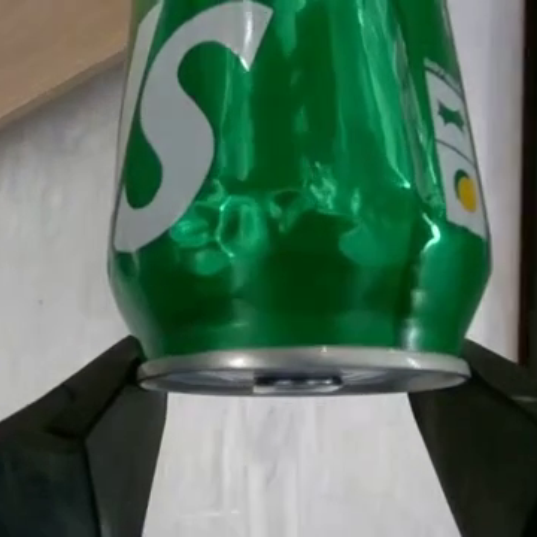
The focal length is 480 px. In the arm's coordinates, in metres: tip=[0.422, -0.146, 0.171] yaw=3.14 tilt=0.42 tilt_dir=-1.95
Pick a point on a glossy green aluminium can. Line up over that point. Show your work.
Glossy green aluminium can: pixel (297, 194)
Going straight down, the gripper lands at: (288, 350)
Gap right in the picture ≈ -0.009 m
Gap up in the picture ≈ 0.028 m
Picture right, in the arm's axes = (cos(yaw), sin(yaw)) = (cos(3.14), sin(3.14)) = (-1.000, 0.002)
Picture up, in the arm's axes = (-sin(yaw), cos(yaw)) = (-0.002, -1.000)
Move = gap right · picture right + gap up · picture up = -0.009 · (-1.000, 0.002) + 0.028 · (-0.002, -1.000) = (0.009, -0.028) m
Goal = tip + move = (0.422, -0.146) + (0.009, -0.028) = (0.431, -0.174) m
Length of the move = √(0.009² + (-0.028)²) = 0.029 m
Lined up before moving (within 0.02 m)? 0.029 ≥ 0.02, so no
